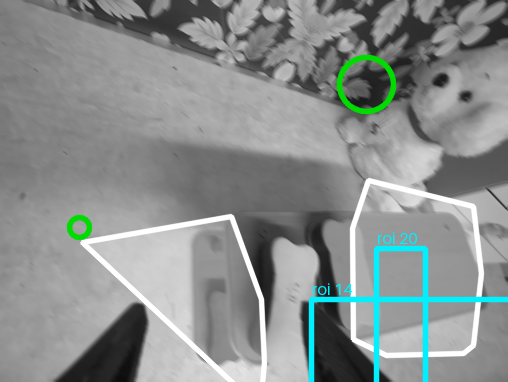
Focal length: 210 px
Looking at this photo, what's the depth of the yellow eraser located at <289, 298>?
5.5 inches
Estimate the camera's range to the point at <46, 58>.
10.5 inches
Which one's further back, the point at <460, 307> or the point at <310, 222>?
The point at <460, 307>
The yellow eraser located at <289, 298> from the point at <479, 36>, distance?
22.8 inches
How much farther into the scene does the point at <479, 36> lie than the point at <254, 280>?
11.2 inches
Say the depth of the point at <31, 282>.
7.7 inches
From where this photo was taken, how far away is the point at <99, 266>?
8.8 inches
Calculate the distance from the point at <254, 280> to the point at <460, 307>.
9.0 inches
